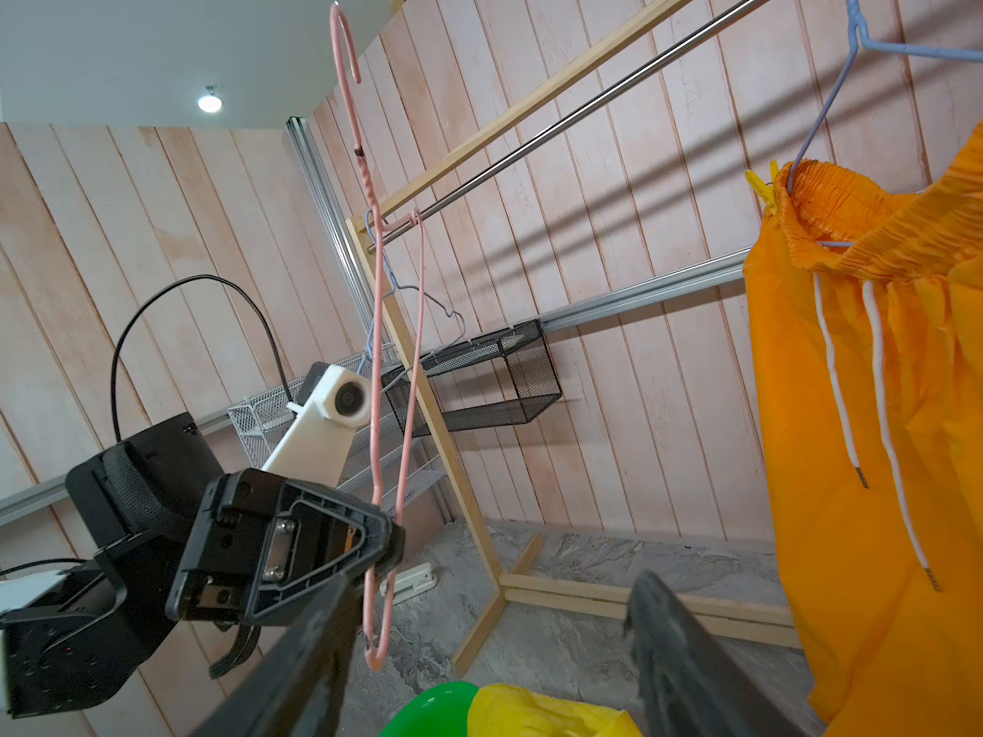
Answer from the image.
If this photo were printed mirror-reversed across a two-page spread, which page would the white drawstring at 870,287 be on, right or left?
left

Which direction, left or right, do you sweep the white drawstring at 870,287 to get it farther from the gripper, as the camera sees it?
right

